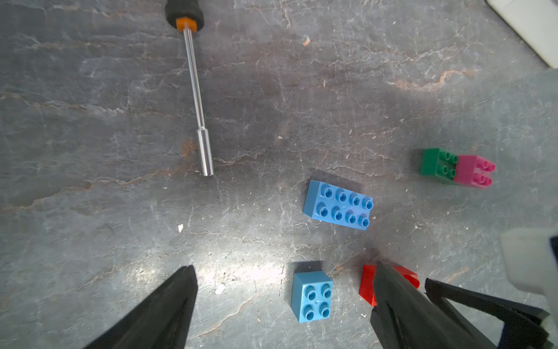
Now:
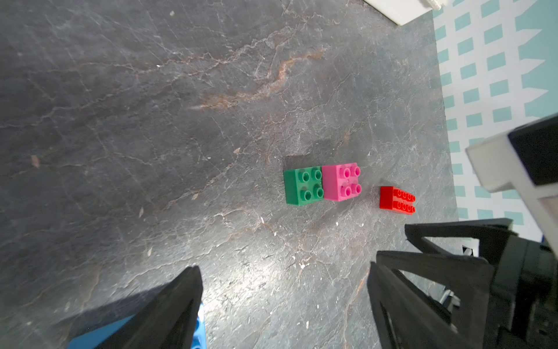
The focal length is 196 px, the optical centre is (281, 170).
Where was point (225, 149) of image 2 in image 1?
[396, 115]
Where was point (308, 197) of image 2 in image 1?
[445, 171]
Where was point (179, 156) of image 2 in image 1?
[374, 108]
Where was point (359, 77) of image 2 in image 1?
[498, 102]
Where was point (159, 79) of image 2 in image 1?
[378, 59]
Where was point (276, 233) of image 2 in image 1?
[407, 190]
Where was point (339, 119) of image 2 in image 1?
[472, 129]
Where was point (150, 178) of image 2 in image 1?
[359, 114]
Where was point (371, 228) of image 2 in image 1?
[473, 237]
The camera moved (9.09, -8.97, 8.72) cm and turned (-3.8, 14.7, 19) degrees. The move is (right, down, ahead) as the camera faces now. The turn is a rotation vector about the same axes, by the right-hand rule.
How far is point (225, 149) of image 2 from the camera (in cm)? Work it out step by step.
In image 1: (396, 115)
Lens distortion: small
With the camera's turn undone = (396, 115) rotated by (3.8, -14.7, -19) degrees = (315, 82)
Disparity in x = 315 - 225 = 90 px
Pixels from centre = 315 - 281 = 34 px
Depth = (focal length · move right - pixels from centre · move ahead) / disparity = (196 · 9.09 - 34 · 8.72) / 90 = (1781.64 - 296.48) / 90 = 1485.16 / 90 = 16.5 cm
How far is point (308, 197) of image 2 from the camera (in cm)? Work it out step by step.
In image 1: (445, 171)
Lens distortion: small
With the camera's turn undone = (445, 171) rotated by (3.8, -14.7, -19) degrees = (366, 121)
Disparity in y = 121 - 197 = -76 px
Pixels from centre = 121 - 170 = -49 px
Depth = (focal length · move down - pixels from centre · move ahead) / disparity = (196 · (-8.97) - (-49) · 8.72) / (-76) = (-1758.12 - (-427.28)) / (-76) = -1330.84 / (-76) = 17.5 cm
